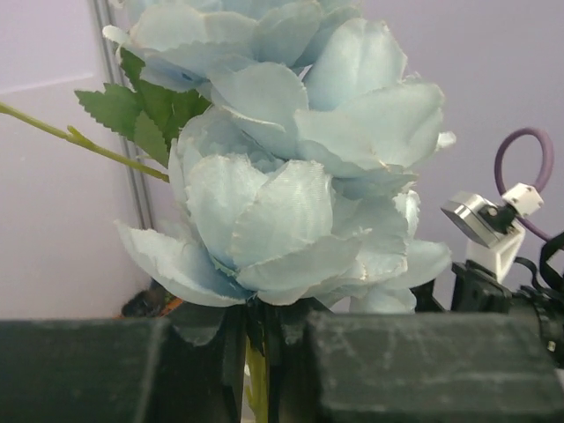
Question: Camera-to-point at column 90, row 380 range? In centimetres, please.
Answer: The camera is 3.0 cm from the point at column 90, row 380.

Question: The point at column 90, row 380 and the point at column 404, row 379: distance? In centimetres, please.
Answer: 2.5 cm

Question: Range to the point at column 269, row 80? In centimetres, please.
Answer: The depth is 9.2 cm.

